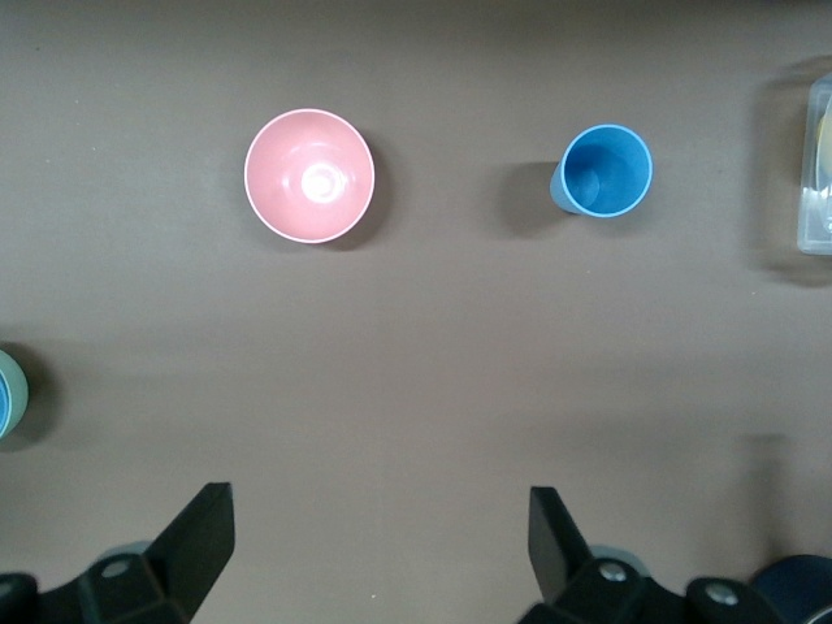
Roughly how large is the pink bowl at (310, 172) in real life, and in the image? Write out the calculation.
True size ~ 13.6 cm
Edges: (309, 109), (309, 242)
Apparent size = 242 - 109 = 133 px
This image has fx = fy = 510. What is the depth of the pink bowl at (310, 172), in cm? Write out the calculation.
Depth = focal length * true size / apparent size = 510 * 13.6 / 133 = 52.2 cm
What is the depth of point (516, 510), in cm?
60.2
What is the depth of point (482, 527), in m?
0.606
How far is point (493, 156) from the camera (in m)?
0.561
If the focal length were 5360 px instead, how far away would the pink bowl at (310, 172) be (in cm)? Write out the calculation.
Depth = focal length * true size / apparent size = 5360 * 13.6 / 133 = 548.1 cm
